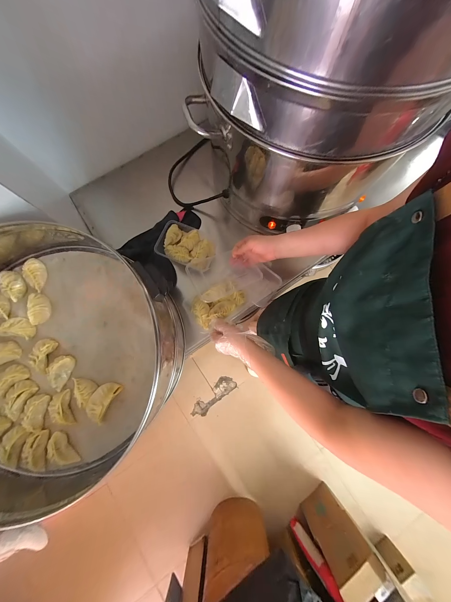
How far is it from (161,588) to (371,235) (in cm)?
206.8

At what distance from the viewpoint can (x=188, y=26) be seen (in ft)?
1.343

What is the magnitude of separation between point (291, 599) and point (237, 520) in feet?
1.452

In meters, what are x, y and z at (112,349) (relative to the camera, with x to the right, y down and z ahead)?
(-0.255, 0.109, 0.433)

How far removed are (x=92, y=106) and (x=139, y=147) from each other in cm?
20.6

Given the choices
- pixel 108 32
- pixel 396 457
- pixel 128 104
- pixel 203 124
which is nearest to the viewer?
pixel 396 457

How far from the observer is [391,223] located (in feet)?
0.790

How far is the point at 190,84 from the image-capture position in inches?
22.68

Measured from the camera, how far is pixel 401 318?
0.198 metres

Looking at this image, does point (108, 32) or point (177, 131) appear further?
point (177, 131)

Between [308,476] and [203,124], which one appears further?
[308,476]

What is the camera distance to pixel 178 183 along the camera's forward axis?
25.88 inches

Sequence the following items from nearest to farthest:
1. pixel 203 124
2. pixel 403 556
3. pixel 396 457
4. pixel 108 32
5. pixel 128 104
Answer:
pixel 396 457
pixel 108 32
pixel 128 104
pixel 203 124
pixel 403 556

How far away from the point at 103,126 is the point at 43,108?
165 mm

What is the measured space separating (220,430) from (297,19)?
5.272 feet

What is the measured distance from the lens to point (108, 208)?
640 millimetres

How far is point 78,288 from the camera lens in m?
0.456

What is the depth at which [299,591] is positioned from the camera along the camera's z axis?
745 millimetres

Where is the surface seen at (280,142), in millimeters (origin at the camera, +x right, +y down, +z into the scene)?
(96, -275, 333)

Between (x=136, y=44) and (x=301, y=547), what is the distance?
2143 millimetres

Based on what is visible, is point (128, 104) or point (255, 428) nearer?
point (128, 104)

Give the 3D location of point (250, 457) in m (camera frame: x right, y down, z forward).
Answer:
(0.165, 1.022, 1.255)

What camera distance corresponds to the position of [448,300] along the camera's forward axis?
173 mm
